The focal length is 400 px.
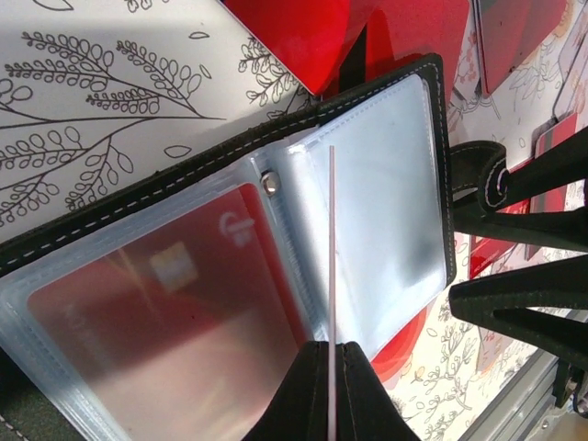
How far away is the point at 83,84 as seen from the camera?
8.4 centimetres

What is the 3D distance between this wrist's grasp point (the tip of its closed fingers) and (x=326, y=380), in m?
0.023

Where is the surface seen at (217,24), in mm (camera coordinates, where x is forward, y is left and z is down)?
(96, 18, -47)

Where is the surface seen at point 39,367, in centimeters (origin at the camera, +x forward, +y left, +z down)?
(8.0, 4.9, 2.8)

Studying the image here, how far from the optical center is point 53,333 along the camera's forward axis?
0.260ft

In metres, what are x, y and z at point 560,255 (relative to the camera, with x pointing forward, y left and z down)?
(0.308, -0.219, 0.029)

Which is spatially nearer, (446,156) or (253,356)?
(253,356)

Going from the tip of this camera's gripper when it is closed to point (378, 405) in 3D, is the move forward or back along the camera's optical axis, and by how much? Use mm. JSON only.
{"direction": "back", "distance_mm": 33}

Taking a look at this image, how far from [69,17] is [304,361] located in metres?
0.081

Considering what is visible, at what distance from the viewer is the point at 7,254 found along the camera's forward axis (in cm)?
8.0

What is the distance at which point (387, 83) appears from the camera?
0.403 ft

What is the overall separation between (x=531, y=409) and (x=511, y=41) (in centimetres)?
34.9

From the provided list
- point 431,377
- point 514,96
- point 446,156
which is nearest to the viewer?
point 446,156

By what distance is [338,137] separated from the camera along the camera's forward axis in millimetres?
111

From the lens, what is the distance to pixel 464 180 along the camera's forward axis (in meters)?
0.151

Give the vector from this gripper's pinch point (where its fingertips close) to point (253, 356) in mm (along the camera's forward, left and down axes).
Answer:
(14, 20, 3)

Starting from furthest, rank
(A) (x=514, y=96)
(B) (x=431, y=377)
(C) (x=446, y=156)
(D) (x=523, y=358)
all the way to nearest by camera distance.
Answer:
(D) (x=523, y=358) → (B) (x=431, y=377) → (A) (x=514, y=96) → (C) (x=446, y=156)

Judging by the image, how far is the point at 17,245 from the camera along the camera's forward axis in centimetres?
8.1

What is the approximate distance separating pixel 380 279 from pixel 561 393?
15.47 inches

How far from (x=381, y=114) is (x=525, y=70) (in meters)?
0.126

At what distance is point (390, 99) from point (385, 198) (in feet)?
0.101

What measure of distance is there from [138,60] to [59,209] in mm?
36

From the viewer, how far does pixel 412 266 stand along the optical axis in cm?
14.6

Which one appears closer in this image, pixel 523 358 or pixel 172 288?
pixel 172 288

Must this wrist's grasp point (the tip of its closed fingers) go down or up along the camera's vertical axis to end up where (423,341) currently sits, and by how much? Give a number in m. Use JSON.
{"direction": "down", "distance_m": 0.028}

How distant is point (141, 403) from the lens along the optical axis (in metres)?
0.094

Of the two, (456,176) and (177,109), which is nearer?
(177,109)
